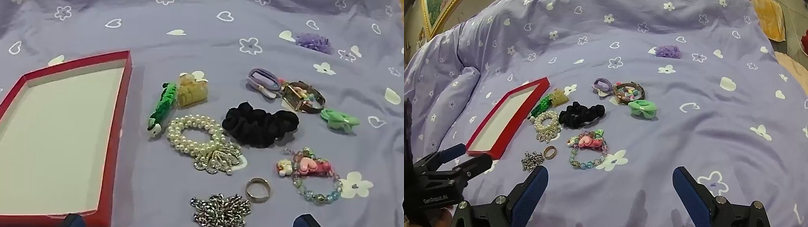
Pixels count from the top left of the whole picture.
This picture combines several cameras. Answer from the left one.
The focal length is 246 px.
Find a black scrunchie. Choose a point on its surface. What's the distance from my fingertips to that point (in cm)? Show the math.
Where the fingertips would meet: pixel (190, 210), depth ≈ 13.1 cm
Black scrunchie: pixel (259, 123), depth ≈ 27.6 cm
Forward = object depth - fingertip depth = 27.6 - 13.1 = 14.5 cm
Right of the fingertips ≈ 8.0 cm
Down from the fingertips ≈ -6.2 cm
Straight-line distance = √(forward² + right² + down²) = √(14.5² + 8.0² + (-6.2)²) = 17.7 cm
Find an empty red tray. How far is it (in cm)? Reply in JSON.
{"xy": [42, 143], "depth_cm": 27.2}
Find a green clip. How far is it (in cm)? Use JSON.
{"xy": [163, 107], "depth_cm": 27.4}
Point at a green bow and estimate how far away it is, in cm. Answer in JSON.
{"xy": [340, 119], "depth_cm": 26.7}
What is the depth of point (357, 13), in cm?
52.3
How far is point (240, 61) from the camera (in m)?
0.38
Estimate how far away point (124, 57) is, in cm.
37.4
